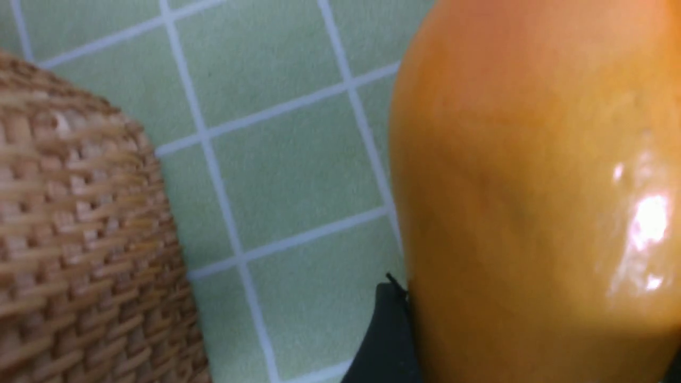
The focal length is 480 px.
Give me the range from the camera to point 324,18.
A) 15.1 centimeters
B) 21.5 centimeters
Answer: A
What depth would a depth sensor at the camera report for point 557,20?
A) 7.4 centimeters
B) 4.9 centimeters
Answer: A
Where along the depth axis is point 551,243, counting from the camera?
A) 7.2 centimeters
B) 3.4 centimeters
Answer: A
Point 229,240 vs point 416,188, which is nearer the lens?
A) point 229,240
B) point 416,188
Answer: B
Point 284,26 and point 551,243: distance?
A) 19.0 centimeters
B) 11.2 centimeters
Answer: B
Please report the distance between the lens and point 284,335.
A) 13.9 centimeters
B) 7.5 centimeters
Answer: A
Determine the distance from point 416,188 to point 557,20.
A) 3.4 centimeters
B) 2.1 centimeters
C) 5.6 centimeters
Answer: A
